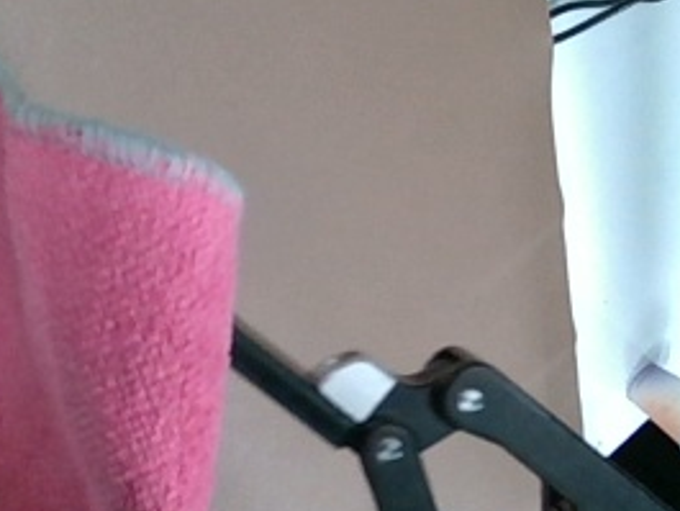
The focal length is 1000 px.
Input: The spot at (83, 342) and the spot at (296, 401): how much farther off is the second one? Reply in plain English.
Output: The depth of the spot at (296, 401) exceeds that of the spot at (83, 342) by 11.6cm.
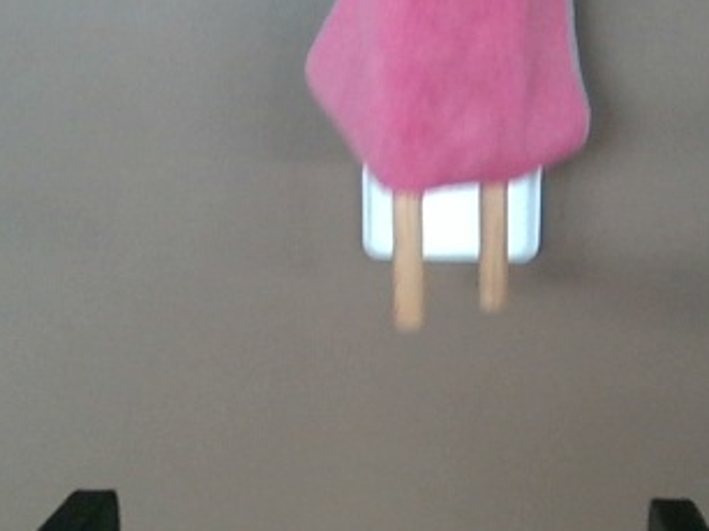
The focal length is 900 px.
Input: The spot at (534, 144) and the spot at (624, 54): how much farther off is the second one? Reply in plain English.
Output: The depth of the spot at (624, 54) exceeds that of the spot at (534, 144) by 7.3cm.
